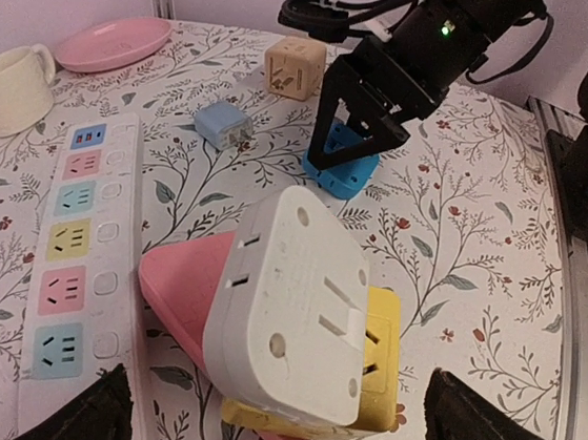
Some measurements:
- Determine whether the spot at pixel (x=377, y=189) or the spot at pixel (x=524, y=367) is closer to the camera.
- The spot at pixel (x=524, y=367) is nearer the lens.
- What's the length of the vector from the spot at pixel (x=377, y=189) to the spot at pixel (x=573, y=195)? Answer in millimetres. No need to be exact.
- Roughly 237 mm in a straight line.
- Estimate depth: the spot at pixel (x=484, y=432). Answer in millimetres. No need to be exact.
- Looks like 63 mm.
- Which one is more in the foreground, the spot at pixel (x=573, y=195) or the spot at pixel (x=309, y=279)?
- That would be the spot at pixel (x=309, y=279).
- Could you estimate how far the spot at pixel (x=139, y=198) is from the camera? Answer in millimetres. No need to be exact.
- It's 268 mm away.
- How far is the spot at pixel (x=570, y=179) from me, looking through this camera? Answer in millimetres. No need to be exact.
- It's roughly 326 mm from the lens.
- need distance the spot at pixel (x=139, y=198) to the spot at pixel (x=309, y=279)
Answer in millimetres. No need to be exact.
- ~217 mm
